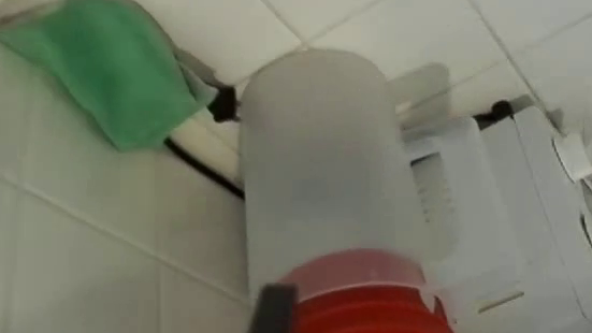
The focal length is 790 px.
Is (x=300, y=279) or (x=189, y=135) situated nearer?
(x=300, y=279)

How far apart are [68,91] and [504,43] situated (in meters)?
0.30

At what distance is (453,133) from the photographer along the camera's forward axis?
50.0 cm

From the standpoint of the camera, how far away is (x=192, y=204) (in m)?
0.60

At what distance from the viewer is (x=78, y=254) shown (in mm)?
479

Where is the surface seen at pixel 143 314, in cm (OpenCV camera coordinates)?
(-9.5, 9.3, 49.9)

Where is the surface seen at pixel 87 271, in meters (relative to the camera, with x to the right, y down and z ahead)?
(-0.123, 0.063, 0.479)

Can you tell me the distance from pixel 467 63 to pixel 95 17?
262 millimetres

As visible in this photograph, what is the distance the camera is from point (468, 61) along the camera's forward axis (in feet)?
1.90

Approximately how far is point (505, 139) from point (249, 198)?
0.20 m

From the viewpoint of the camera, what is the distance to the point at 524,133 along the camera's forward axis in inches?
23.24

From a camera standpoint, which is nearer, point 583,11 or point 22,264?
point 22,264

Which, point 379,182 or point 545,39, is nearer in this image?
point 379,182

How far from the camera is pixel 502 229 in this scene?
1.476 ft

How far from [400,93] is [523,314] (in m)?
0.19

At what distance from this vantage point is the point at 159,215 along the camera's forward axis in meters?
0.56

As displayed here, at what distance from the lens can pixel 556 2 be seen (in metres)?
0.54

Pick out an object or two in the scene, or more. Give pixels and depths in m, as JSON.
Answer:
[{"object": "jug", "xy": [322, 158], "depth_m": 0.515}]
